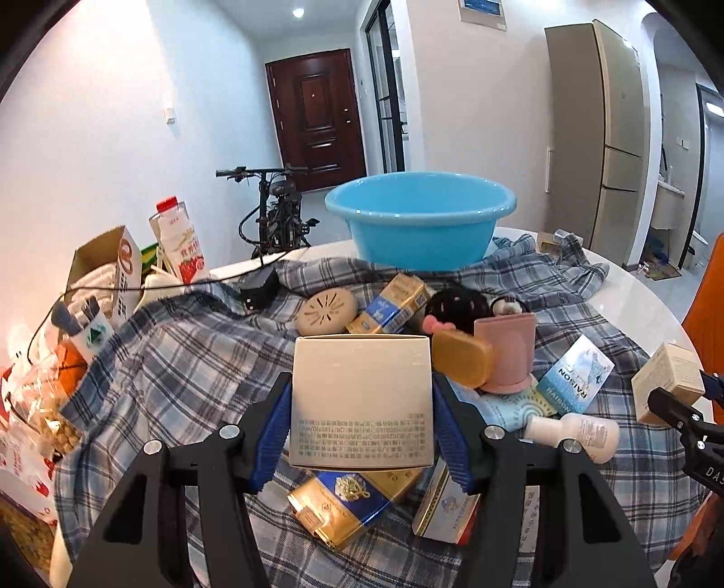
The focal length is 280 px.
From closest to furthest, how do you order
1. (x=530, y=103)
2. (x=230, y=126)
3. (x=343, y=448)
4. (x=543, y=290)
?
(x=343, y=448) → (x=543, y=290) → (x=530, y=103) → (x=230, y=126)

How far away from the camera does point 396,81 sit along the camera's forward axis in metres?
1.721

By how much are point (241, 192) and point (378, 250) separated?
1.930m

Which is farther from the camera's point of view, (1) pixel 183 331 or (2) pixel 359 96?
(2) pixel 359 96

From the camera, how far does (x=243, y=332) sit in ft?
0.927

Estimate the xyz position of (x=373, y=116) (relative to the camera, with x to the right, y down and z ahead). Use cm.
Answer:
(13.7, -219.9, 269.0)

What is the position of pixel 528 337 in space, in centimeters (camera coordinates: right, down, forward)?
(14.8, 2.8, 21.5)

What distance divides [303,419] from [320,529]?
0.307 feet

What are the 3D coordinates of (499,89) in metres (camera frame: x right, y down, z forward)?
(0.806, -1.265, 1.108)

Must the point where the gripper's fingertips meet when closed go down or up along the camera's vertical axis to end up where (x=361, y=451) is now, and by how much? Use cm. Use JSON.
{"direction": "down", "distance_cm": 1.9}

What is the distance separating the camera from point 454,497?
135 millimetres

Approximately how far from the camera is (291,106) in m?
3.047

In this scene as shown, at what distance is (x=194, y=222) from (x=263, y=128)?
84.14 inches

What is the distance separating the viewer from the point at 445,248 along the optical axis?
1.113ft

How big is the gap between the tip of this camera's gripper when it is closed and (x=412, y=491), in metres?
0.116

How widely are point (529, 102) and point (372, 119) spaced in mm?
2082

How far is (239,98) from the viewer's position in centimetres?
176.4

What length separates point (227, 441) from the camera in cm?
6.6

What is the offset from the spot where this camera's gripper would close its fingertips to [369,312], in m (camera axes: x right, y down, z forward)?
(0.009, -0.028, 0.167)

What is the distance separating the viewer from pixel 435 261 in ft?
1.169

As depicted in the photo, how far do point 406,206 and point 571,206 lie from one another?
60.70 inches

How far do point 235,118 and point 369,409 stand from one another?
2474mm

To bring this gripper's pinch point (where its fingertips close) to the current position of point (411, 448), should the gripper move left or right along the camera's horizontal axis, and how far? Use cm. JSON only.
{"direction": "right", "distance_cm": 1.9}

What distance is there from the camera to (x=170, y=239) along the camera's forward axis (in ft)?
1.209

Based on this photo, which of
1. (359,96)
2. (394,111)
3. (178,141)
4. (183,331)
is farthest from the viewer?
(359,96)

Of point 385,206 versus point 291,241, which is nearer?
point 385,206

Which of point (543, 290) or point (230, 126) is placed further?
point (230, 126)
